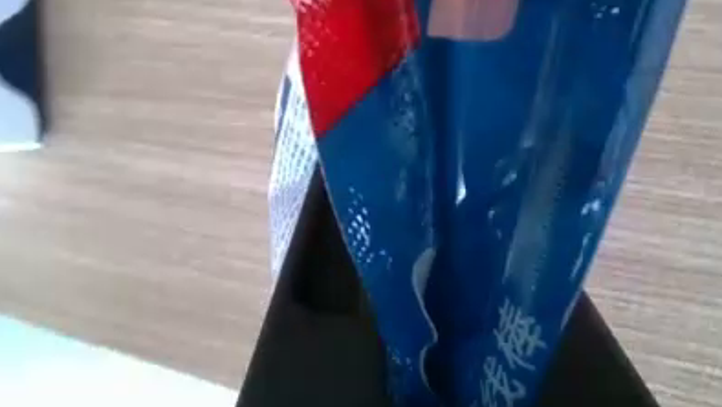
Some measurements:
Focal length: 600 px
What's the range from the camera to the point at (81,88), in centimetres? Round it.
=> 33 centimetres
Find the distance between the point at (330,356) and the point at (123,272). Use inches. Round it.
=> 12 inches
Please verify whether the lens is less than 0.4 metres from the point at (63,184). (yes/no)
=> Yes
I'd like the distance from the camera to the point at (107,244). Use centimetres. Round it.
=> 34 centimetres
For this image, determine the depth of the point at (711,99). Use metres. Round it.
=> 0.23 metres
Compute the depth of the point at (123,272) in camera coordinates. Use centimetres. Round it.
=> 34 centimetres
